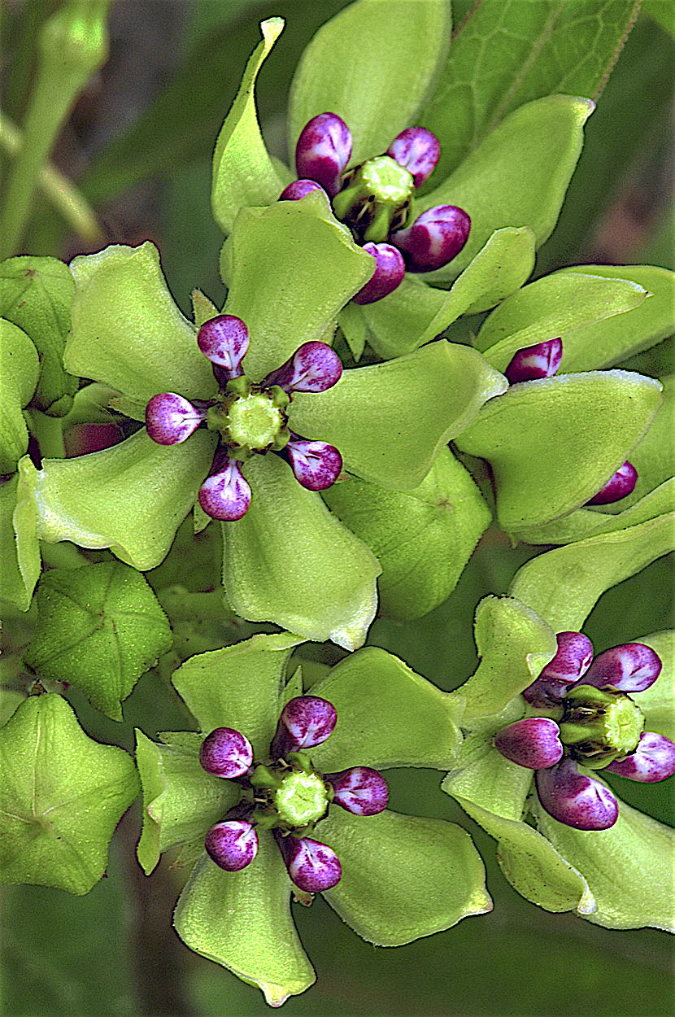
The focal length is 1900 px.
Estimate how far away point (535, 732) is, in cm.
11.7
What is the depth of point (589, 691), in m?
0.121
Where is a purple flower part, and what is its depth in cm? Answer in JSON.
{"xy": [324, 150], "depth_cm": 12.6}
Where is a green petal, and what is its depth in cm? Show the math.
Position in the image: (399, 411)
Edge pixels: (308, 438), (499, 374)
Span in the image = sqrt((499 - 308)^2 + (438 - 374)^2) = 201 px
Real span: about 1.2 cm
Depth = focal length * real span / span in the image = 1900 * 1.2 / 201 = 11.3 cm
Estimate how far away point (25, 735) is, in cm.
10.7
